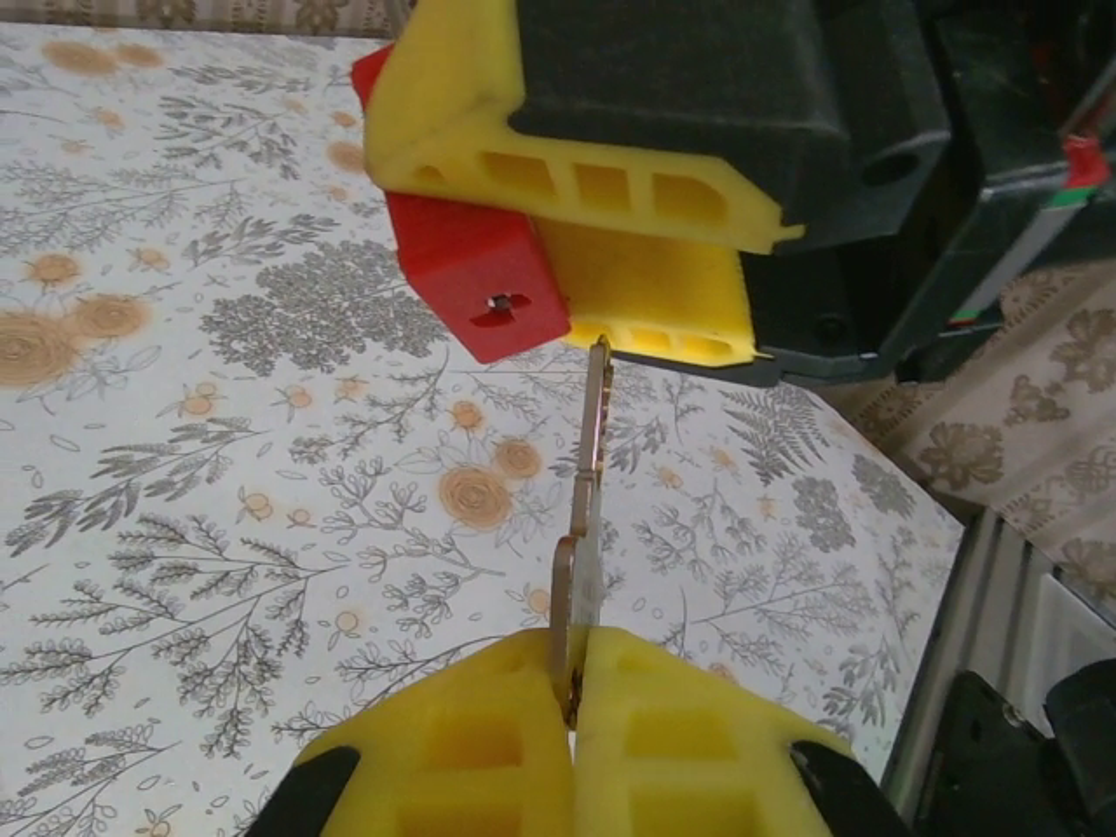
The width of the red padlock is 20 millimetres.
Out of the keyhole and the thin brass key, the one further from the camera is the keyhole.
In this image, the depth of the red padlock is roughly 107 millimetres.
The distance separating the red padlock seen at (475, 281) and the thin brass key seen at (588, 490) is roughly 40 millimetres.
